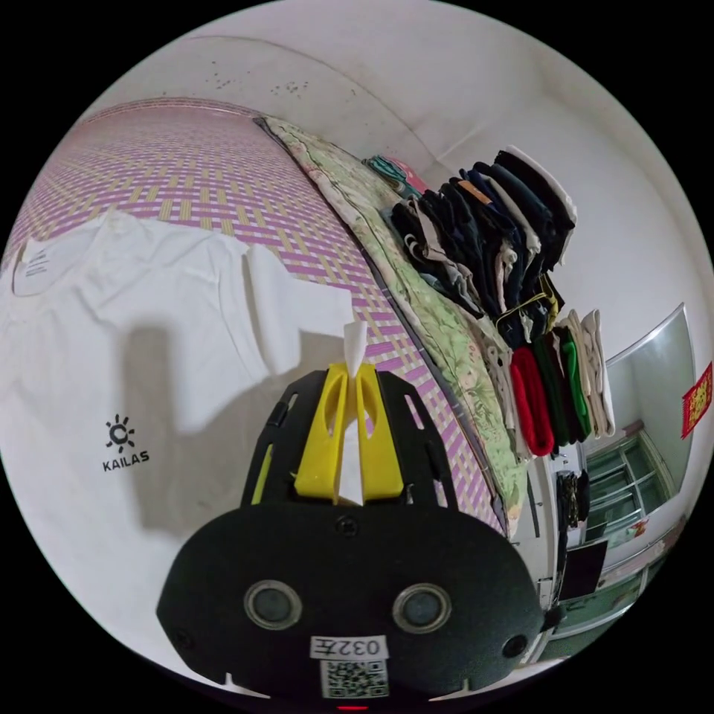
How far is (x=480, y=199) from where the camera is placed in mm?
367

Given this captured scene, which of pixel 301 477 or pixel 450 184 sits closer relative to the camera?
pixel 301 477

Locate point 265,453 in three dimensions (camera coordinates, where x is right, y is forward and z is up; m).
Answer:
(-0.036, 0.071, -0.034)

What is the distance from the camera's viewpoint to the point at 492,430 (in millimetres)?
359

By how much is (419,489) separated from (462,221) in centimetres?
53.9

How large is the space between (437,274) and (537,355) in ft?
1.015

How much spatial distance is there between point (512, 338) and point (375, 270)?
891 mm

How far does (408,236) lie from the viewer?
46.5 centimetres

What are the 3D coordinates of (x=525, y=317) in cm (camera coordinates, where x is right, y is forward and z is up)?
(79.1, 80.1, 22.4)

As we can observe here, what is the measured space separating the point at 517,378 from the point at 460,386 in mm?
170

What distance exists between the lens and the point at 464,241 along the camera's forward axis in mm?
400

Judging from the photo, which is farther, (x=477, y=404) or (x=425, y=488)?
(x=477, y=404)

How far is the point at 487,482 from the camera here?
0.336 meters

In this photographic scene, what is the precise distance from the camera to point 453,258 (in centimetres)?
42.7

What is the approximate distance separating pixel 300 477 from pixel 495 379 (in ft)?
1.659

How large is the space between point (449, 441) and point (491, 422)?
126 millimetres

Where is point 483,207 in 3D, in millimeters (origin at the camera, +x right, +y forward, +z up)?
(299, 370, 377)

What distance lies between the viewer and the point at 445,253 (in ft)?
1.392

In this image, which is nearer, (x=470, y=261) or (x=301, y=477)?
(x=301, y=477)

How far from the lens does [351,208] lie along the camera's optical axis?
1.435 feet

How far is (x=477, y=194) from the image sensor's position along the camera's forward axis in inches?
14.59
